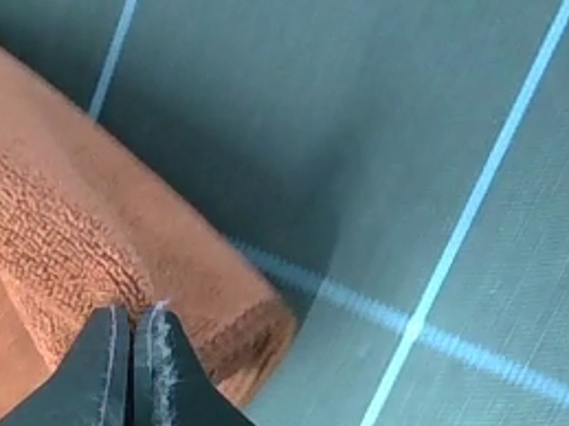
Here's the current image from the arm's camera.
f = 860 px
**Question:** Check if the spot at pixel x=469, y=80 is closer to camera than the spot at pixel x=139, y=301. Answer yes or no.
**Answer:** no

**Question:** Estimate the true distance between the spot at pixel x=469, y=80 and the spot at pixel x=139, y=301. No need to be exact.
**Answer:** about 11 cm

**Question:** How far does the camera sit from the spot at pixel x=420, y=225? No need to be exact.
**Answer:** about 23 cm

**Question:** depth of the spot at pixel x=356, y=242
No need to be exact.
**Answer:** about 23 cm

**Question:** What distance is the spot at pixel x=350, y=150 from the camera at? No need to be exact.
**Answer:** about 23 cm

